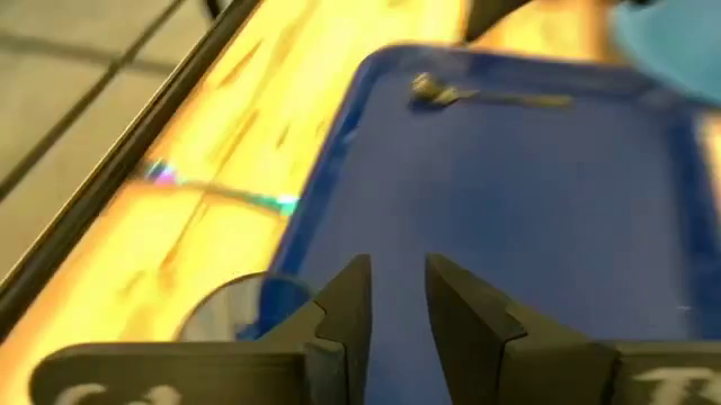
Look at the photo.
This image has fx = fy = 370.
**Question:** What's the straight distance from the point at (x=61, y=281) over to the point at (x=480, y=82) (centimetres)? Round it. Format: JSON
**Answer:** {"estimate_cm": 47}

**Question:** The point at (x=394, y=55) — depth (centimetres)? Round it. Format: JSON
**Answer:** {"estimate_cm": 43}

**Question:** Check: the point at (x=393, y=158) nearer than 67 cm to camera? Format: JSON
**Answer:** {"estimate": true}

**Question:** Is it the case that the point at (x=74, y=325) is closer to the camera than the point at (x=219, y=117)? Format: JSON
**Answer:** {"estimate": true}

